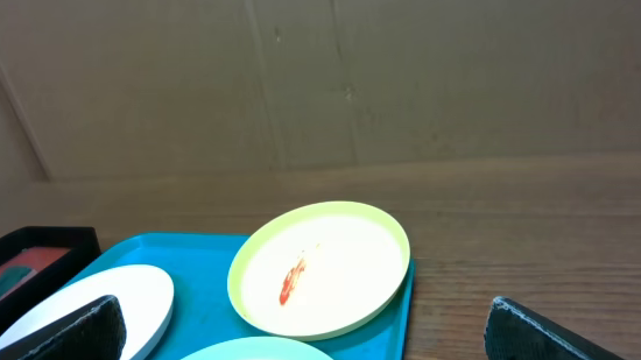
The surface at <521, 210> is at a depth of 44.6 centimeters.
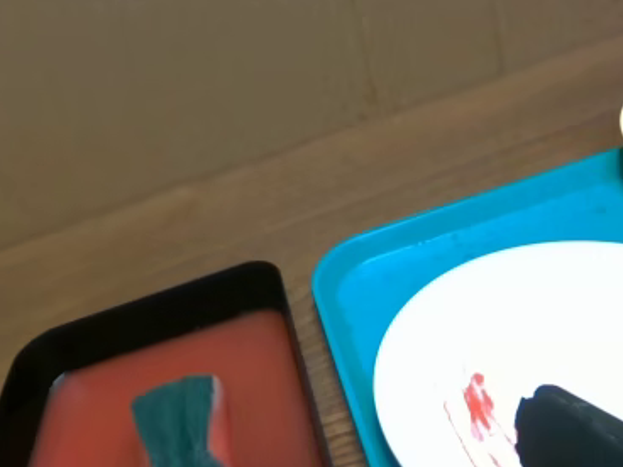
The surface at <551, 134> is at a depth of 49.0 centimeters.
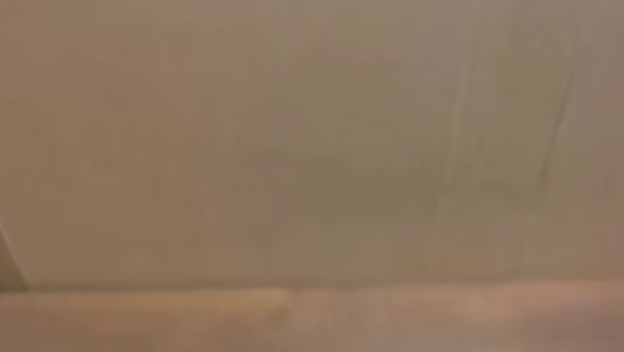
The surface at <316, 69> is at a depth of 63.4 centimeters.
